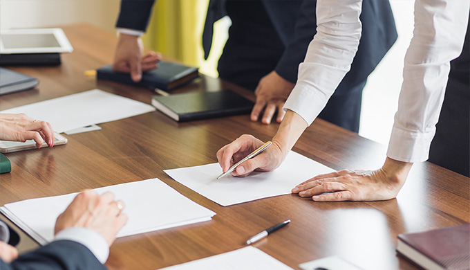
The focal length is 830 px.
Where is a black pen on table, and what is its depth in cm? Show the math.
Position in the image: (267, 232)
Edge pixels: (247, 243), (289, 220)
Span in the image = √((289 − 247)² + (243 − 220)²) = 48 px
Real span ≈ 7.7 cm
Depth = focal length × real span / span in the image = 830 × 7.7 / 48 = 133.1 cm
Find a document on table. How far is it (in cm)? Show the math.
Position in the image: (249, 183)
Edge pixels: (168, 174), (332, 170)
Span in the image = √((332 − 168)² + (174 − 170)²) = 164 px
Real span ≈ 30.2 cm
Depth = focal length × real span / span in the image = 830 × 30.2 / 164 = 152.8 cm
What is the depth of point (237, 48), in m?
2.285
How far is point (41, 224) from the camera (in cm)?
129.8
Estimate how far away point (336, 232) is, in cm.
133.6
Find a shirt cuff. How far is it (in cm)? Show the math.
Position in the image: (86, 241)
Edge pixels: (62, 230), (108, 251)
Span in the image = √((108 − 62)² + (251 − 230)²) = 51 px
Real span ≈ 7.4 cm
Depth = focal length × real span / span in the image = 830 × 7.4 / 51 = 120.4 cm
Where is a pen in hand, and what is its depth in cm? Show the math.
Position in the image: (246, 158)
Edge pixels: (217, 178), (270, 142)
Span in the image = √((270 − 217)² + (178 − 142)²) = 64 px
Real span ≈ 11.9 cm
Depth = focal length × real span / span in the image = 830 × 11.9 / 64 = 154.3 cm
